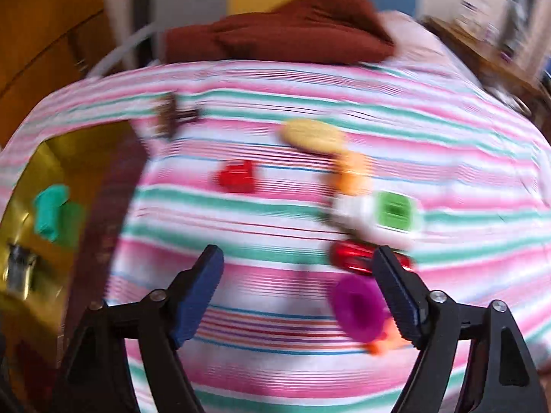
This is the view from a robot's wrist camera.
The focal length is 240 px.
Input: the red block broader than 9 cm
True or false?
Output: false
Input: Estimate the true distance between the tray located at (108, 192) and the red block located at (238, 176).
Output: ~13.5 cm
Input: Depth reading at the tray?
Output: ~17.2 cm
